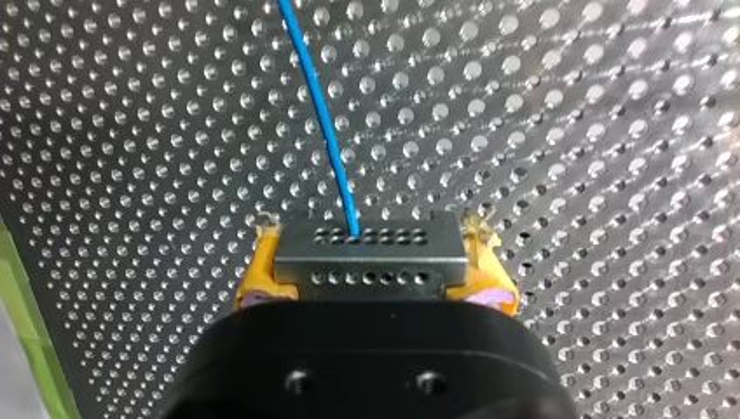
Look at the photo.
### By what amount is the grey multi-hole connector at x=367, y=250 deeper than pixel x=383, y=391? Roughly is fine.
About 5 cm

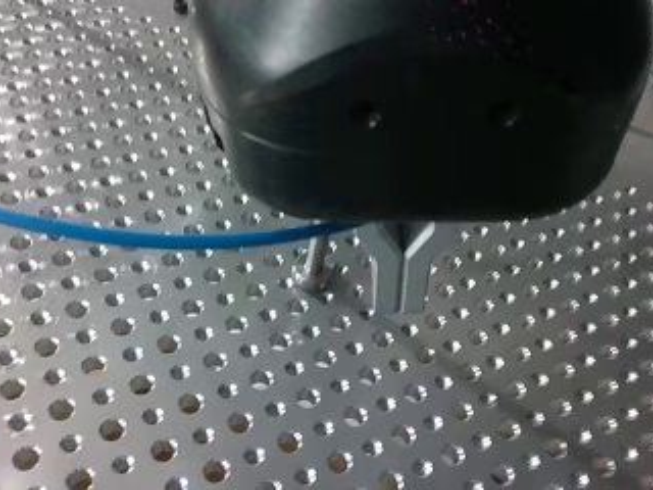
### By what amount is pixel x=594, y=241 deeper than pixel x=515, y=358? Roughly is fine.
About 6 cm

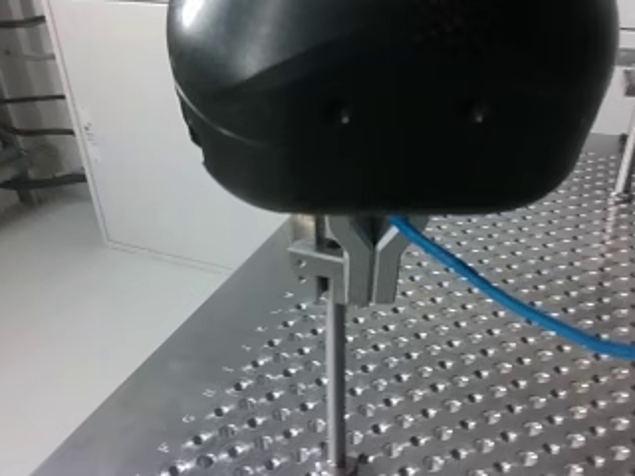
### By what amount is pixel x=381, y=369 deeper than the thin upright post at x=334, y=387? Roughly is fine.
About 9 cm

